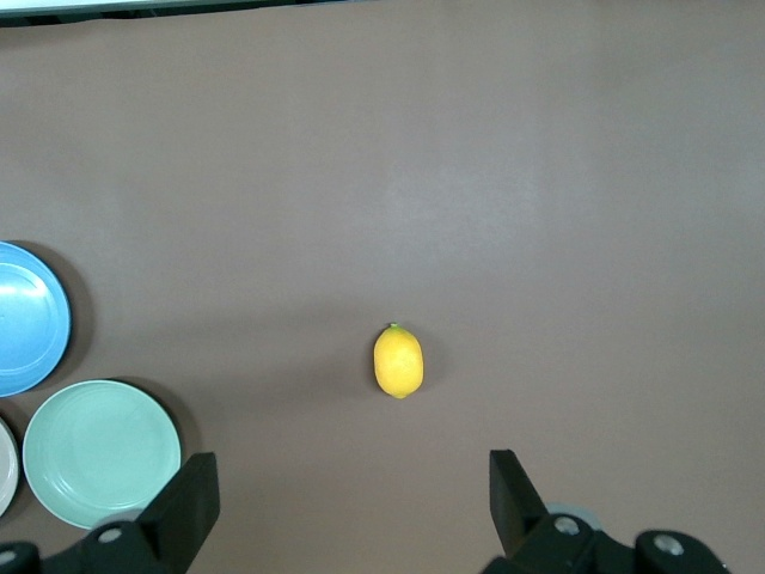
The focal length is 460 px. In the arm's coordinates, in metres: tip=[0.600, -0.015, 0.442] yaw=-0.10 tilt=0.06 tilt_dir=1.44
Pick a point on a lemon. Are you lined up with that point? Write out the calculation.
Lemon: at (399, 370)
Going straight down, the gripper lands at: (373, 314)
Gap right in the picture ~ 0.031 m
Gap up in the picture ~ -0.062 m
Picture right, in the arm's axes = (cos(yaw), sin(yaw)) = (cos(-0.10), sin(-0.10)) = (0.995, -0.100)
Picture up, in the arm's axes = (-sin(yaw), cos(yaw)) = (0.100, 0.995)
Move = gap right * picture right + gap up * picture up = 0.031 * (0.995, -0.100) + (-0.062) * (0.100, 0.995) = (0.025, -0.065) m
Goal = tip + move = (0.600, -0.015) + (0.025, -0.065) = (0.625, -0.080) m
Length of the move = sqrt(0.025**2 + (-0.065)**2) = 0.070 m
Lined up (within 0.02 m)? 0.070 >= 0.02, so no
